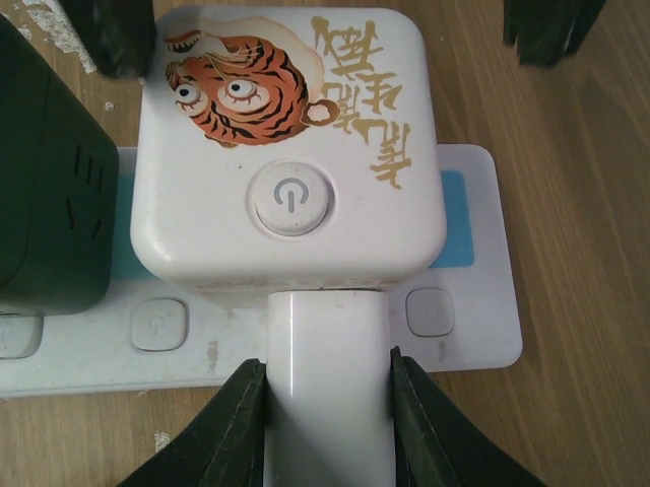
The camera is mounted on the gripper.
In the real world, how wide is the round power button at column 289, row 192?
1.2 cm
